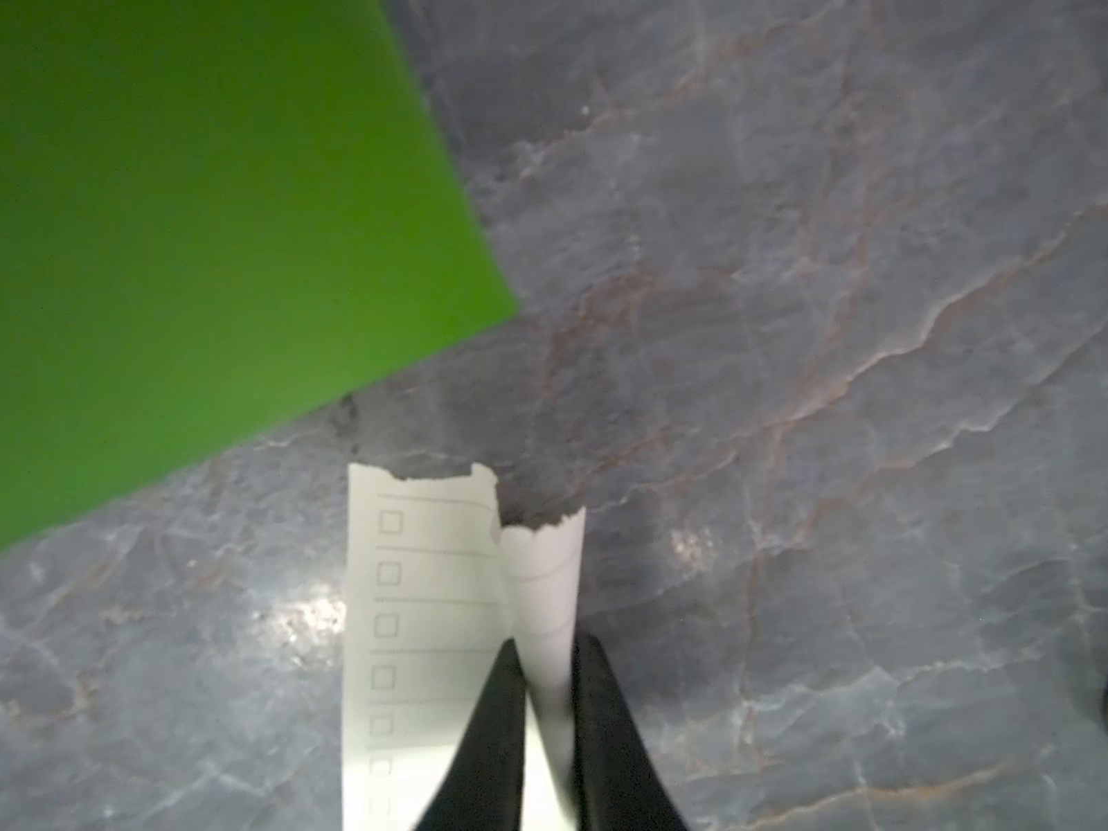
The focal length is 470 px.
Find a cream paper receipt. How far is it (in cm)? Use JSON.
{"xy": [456, 584], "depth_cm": 9.2}
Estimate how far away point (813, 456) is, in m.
0.090
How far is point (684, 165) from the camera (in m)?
0.080
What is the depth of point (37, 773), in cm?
9.8
